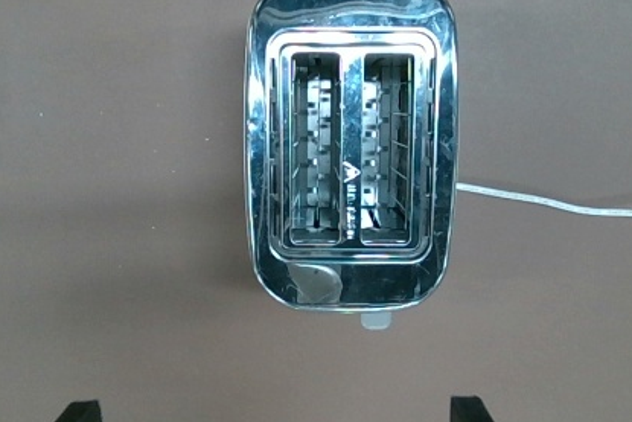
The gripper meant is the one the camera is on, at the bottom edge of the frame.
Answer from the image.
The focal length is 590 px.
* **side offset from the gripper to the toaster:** Right by 4 cm.
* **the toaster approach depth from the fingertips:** 28 cm.
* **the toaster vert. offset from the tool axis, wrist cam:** Up by 7 cm.
